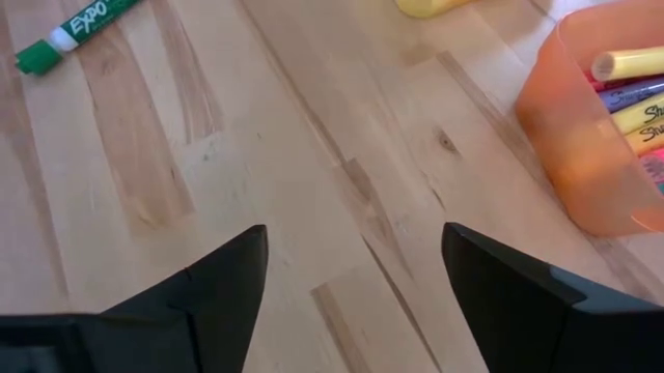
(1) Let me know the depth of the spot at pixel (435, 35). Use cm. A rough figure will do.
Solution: ~27 cm
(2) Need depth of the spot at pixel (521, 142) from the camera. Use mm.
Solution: ~231 mm
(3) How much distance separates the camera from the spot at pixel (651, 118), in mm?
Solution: ~205 mm
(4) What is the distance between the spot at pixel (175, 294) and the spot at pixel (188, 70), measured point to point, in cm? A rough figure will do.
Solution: ~24 cm
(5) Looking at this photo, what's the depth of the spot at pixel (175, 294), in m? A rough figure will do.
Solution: ~0.06 m
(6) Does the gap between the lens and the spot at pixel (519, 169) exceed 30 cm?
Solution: No
